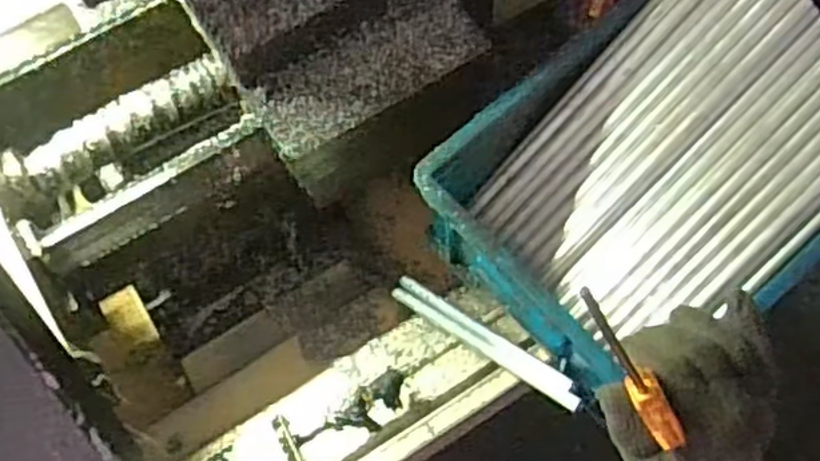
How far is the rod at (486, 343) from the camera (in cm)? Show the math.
Endpoints: (396, 287), (580, 401)
Real size ≈ 19.0 cm
Apparent size = √((580 − 396)² + (401 − 287)²) = 216 px
Focal length ≈ 790 px
Depth = focal length × real size ÷ apparent size = 790 × 19.0 ÷ 216 = 69.5 cm
